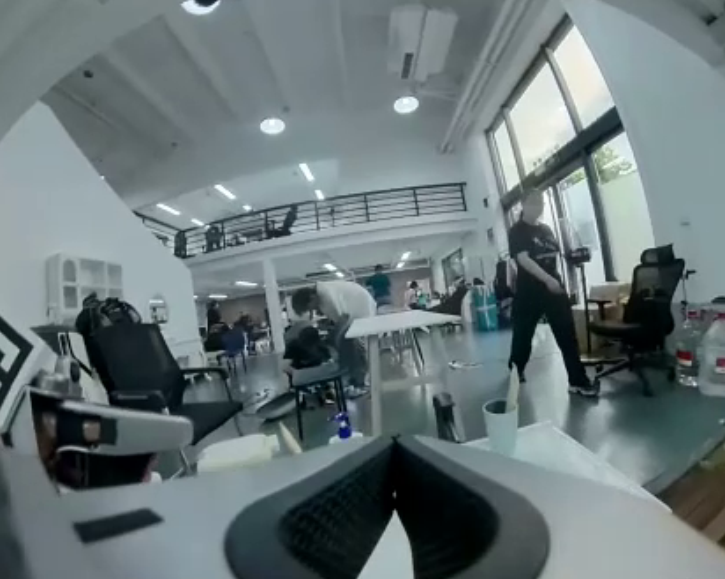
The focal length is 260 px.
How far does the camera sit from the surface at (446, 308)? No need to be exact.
approximately 213 inches

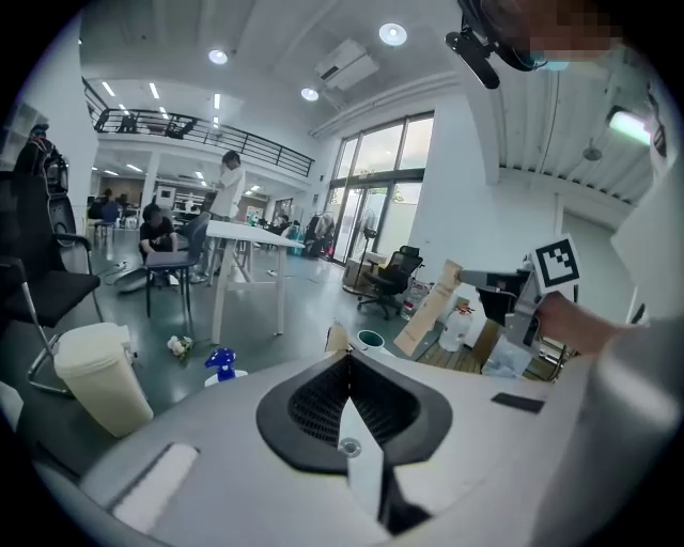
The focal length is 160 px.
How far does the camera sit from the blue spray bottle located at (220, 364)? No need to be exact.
approximately 7 inches

